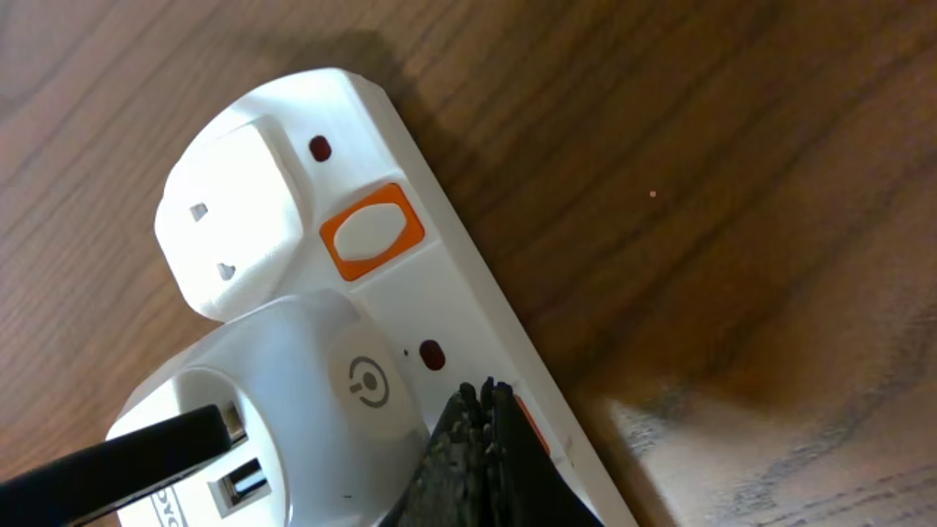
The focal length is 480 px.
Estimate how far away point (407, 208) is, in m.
0.110
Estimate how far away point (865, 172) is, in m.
0.092
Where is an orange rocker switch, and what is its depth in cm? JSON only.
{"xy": [375, 229], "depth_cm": 11.0}
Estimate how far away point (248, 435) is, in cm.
7.7
